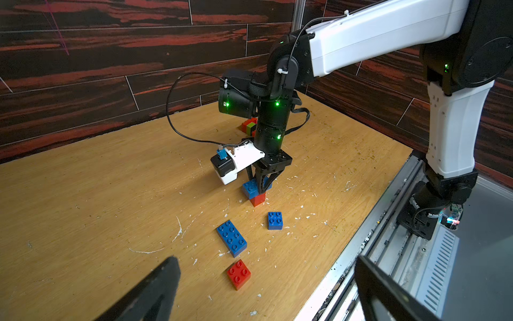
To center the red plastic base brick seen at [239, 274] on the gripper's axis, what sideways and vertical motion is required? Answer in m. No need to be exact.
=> Left by 0.04 m / down by 0.22 m.
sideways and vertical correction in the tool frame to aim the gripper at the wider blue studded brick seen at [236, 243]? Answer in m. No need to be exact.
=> Left by 0.05 m / down by 0.21 m.
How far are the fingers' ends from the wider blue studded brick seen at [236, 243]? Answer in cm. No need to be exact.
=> 28 cm.
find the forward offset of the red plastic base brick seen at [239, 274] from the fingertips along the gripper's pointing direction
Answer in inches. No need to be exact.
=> 5 in.
